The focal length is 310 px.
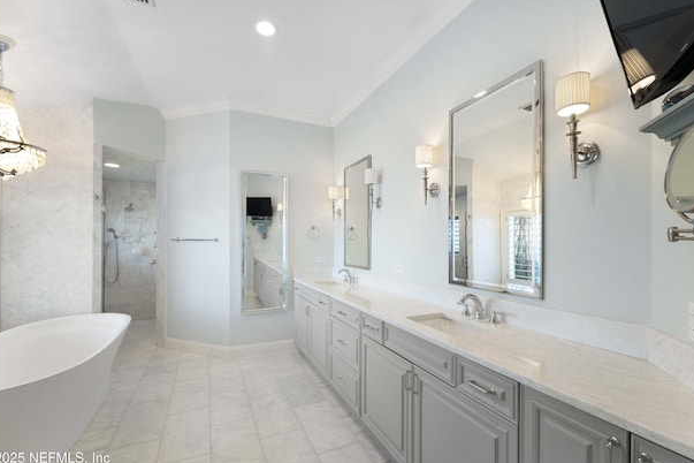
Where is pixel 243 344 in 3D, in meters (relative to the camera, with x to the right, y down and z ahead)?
(-1.22, 1.34, 3.64)

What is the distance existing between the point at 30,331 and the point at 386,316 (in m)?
2.91

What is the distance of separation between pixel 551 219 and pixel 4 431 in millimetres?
2922

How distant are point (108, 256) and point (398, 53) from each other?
5.39 meters

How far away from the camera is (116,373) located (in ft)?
10.4

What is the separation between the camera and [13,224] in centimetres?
314

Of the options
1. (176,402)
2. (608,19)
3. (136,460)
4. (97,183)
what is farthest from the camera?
(97,183)

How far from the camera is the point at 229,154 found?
143 inches

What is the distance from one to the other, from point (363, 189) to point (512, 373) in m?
2.48

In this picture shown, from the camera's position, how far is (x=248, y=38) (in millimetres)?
2477

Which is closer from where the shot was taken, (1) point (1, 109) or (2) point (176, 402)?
(1) point (1, 109)

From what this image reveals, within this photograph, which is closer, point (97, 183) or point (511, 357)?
point (511, 357)

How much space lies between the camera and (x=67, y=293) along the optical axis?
3.24 m

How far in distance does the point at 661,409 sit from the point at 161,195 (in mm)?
4463

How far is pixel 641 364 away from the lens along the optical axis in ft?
3.73

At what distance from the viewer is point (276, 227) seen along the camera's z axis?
385 cm

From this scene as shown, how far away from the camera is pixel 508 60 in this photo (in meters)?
1.76

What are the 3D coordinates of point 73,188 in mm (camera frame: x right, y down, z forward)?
(-2865, -450, 3269)

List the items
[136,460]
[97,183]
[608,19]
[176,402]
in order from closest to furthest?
[608,19]
[136,460]
[176,402]
[97,183]

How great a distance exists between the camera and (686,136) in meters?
0.88

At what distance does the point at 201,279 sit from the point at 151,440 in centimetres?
185

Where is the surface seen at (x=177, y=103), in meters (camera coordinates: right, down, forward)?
(-1.96, -1.48, 3.61)

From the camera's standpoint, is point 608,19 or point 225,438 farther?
point 225,438
